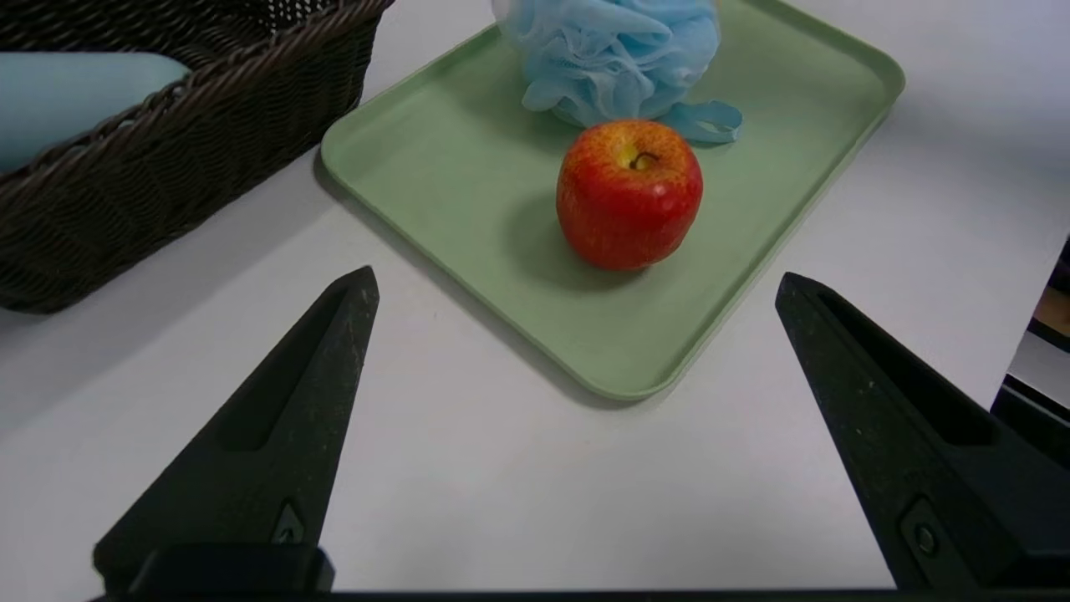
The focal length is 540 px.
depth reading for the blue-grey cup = 26.3 cm
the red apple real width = 7.5 cm
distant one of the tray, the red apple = the tray
